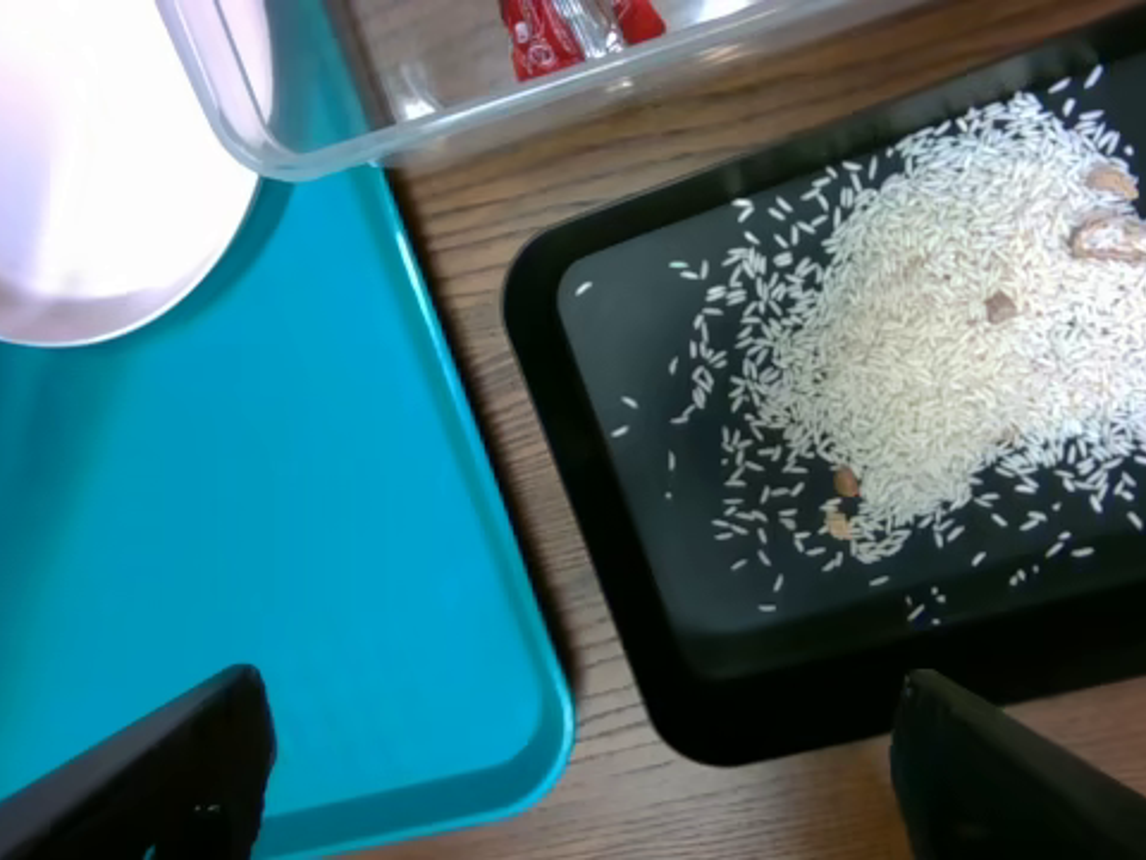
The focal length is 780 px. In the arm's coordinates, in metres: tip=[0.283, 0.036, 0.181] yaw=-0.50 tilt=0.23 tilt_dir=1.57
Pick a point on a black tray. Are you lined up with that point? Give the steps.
Black tray: pixel (767, 684)
Where the gripper would land: (640, 409)
Error right in the image ≈ 0.050 m
Error up in the image ≈ -0.102 m
Image right, in the arm's axes = (cos(yaw), sin(yaw)) = (cos(-0.50), sin(-0.50)) = (0.878, -0.479)
Image up, in the arm's axes = (-sin(yaw), cos(yaw)) = (0.479, 0.878)
Move = error right × image right + error up × image up = 0.050 × (0.878, -0.479) + (-0.102) × (0.479, 0.878) = (-0.005, -0.114) m
New position = tip + move = (0.283, 0.036) + (-0.005, -0.114) = (0.278, -0.078) m
Length of the move = √((-0.005)² + (-0.114)²) = 0.114 m
Lined up (within 0.02 m)? 0.114 ≥ 0.02, so no
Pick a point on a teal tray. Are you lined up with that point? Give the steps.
Teal tray: pixel (185, 500)
Where the gripper would land: (640, 409)
Error right in the image ≈ -0.181 m
Error up in the image ≈ -0.043 m
Image right, in the arm's axes = (cos(yaw), sin(yaw)) = (cos(-0.50), sin(-0.50)) = (0.878, -0.479)
Image up, in the arm's axes = (-sin(yaw), cos(yaw)) = (0.479, 0.878)
Move = error right × image right + error up × image up = -0.181 × (0.878, -0.479) + (-0.043) × (0.479, 0.878) = (-0.180, 0.049) m
New position = tip + move = (0.283, 0.036) + (-0.180, 0.049) = (0.103, 0.085) m
Length of the move = √((-0.180)² + 0.049²) = 0.187 m
Lined up (within 0.02 m)? 0.187 ≥ 0.02, so no
